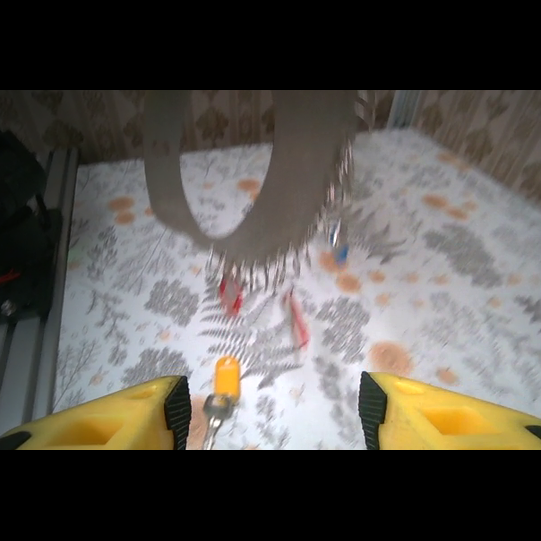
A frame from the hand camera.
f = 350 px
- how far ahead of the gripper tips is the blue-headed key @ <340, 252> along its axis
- ~35.2 cm
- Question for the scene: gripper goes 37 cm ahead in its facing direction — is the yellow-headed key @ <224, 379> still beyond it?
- nope
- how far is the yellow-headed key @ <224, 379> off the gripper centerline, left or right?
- left 4.2 cm
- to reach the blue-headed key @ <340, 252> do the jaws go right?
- yep
